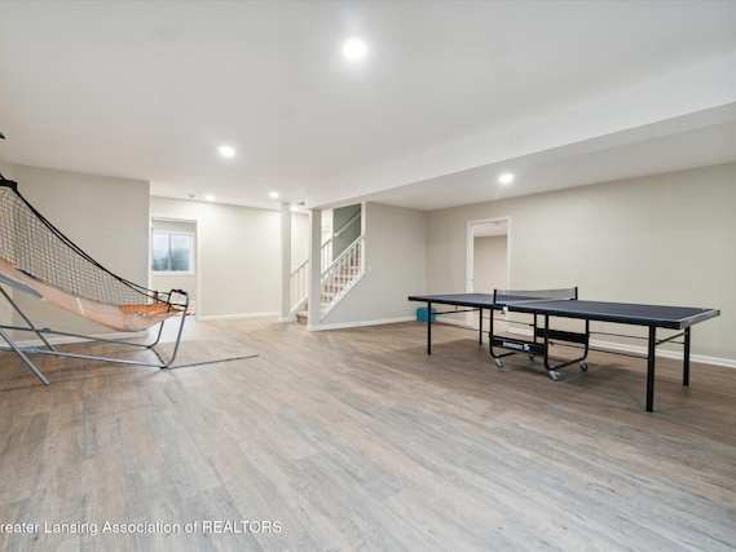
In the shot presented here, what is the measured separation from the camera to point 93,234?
17.4ft

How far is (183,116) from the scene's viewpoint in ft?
10.5

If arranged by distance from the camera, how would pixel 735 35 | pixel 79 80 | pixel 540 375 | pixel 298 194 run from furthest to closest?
pixel 298 194 > pixel 540 375 > pixel 79 80 > pixel 735 35

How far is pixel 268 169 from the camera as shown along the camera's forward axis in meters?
4.97

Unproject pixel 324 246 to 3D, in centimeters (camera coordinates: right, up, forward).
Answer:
(-92, 62, 722)

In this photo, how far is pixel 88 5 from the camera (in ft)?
6.01

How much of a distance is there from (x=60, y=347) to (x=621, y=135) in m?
7.09

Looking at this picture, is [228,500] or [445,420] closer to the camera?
[228,500]

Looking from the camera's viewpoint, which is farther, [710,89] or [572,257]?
[572,257]

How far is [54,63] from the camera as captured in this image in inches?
93.7

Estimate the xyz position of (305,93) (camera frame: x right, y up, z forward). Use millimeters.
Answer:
(-501, 1462, 2785)

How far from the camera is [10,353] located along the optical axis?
14.9 ft

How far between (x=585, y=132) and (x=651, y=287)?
3.46 meters

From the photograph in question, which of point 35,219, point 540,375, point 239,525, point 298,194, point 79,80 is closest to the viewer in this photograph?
point 239,525

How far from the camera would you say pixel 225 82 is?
2.61 metres

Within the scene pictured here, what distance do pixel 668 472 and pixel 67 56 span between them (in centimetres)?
459

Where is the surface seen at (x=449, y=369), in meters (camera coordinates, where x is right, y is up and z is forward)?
(0.97, -1.11, 4.17)

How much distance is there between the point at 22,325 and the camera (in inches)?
191

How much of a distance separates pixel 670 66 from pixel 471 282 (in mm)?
5353

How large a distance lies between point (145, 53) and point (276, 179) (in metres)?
3.23

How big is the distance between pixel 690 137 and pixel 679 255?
1.99m

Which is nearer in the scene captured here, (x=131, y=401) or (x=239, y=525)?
(x=239, y=525)

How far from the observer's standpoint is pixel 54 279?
500 cm
